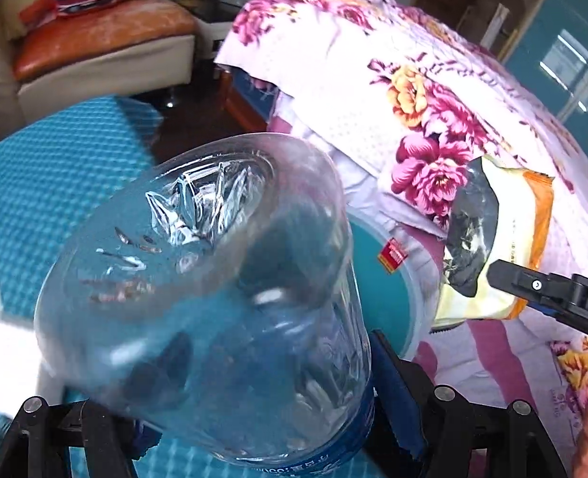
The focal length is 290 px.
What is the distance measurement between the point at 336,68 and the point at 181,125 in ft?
2.75

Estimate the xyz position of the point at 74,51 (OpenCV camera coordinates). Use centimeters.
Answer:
(-65.6, -60.1, 56.8)

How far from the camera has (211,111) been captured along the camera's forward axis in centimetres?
113.4

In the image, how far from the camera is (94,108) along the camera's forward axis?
28.3 centimetres

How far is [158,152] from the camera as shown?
94.7 centimetres

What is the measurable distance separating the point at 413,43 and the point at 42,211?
2.066ft

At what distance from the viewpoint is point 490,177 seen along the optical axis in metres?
0.17

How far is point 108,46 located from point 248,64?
0.53 m

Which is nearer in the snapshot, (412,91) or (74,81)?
(412,91)

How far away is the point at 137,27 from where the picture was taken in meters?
0.68

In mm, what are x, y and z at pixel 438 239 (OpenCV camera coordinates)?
(209, -3, 388)

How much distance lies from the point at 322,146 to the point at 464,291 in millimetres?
369

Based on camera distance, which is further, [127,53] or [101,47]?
[127,53]

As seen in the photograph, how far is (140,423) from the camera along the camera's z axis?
0.06 metres

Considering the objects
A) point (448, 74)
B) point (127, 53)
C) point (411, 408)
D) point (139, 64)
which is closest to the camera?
point (411, 408)

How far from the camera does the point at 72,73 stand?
0.61 metres

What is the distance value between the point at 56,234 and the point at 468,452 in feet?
0.95

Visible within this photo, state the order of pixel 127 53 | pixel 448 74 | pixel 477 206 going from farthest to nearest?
pixel 127 53 > pixel 448 74 > pixel 477 206

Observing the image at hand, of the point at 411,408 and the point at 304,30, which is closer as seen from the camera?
the point at 411,408

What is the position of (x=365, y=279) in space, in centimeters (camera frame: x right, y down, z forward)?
(10.2, 5.7, 40.9)

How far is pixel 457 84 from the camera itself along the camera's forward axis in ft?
1.31

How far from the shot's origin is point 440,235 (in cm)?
37.1
